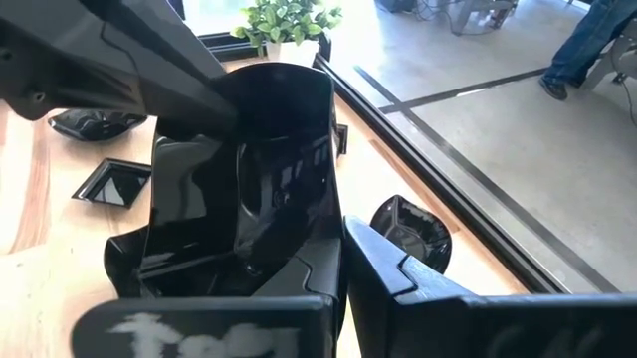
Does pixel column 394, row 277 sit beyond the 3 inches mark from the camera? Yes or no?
No
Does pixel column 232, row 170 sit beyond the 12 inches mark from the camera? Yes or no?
No
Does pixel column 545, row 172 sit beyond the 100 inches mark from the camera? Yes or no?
No
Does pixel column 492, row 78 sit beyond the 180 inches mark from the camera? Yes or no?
No
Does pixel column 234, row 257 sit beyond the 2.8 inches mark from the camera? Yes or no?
Yes
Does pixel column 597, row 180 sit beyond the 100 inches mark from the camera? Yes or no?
No
